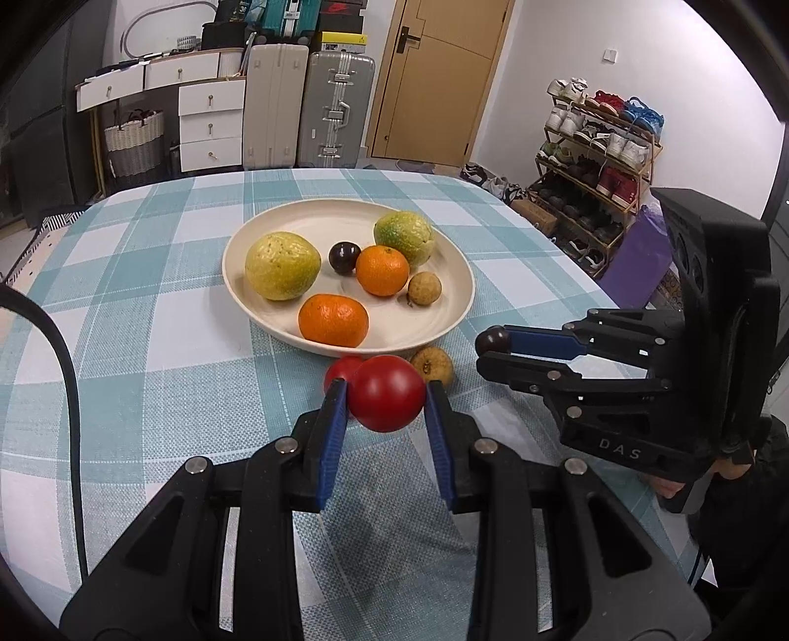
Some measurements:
Swinging the camera left or right: which one points it more at the teal-and-white check cloth at [147, 306]? Left
From the camera's view, the space between the brownish round fruit at [431, 365] and the yellow-green guava at [282, 267] lies on which side of the yellow-green guava at [282, 267], left or right? Right
A scan reads the image's pixels row by row starting from the bottom. Which does it reach first, the dark plum at [343, 257] or the brownish round fruit at [431, 365]? The brownish round fruit
To bring the brownish round fruit at [431, 365] horizontally closer to the yellow-green guava at [282, 267], is moving it rightward in the image the wrong way? Yes
